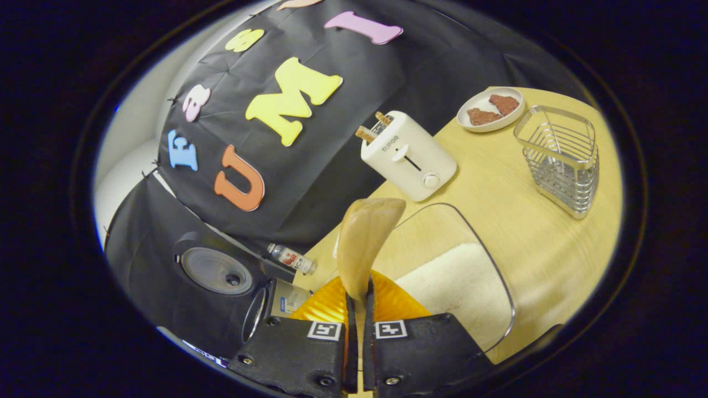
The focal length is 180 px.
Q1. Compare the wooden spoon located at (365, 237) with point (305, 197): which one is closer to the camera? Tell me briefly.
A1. The wooden spoon located at (365, 237) is closest.

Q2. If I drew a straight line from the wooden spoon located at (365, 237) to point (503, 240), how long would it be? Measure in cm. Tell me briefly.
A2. 19.3 cm or so.

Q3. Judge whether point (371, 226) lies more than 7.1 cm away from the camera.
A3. Yes.

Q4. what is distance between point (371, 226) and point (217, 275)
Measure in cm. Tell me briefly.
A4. Just about 45.5 cm.

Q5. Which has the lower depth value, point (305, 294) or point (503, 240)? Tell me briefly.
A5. Point (503, 240) is the nearer one.

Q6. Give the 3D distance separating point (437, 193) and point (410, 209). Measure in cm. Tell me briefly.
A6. About 7.6 cm.

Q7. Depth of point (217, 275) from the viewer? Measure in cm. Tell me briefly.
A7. I'd say 30.6 cm.

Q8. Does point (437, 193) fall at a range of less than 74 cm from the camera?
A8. Yes.

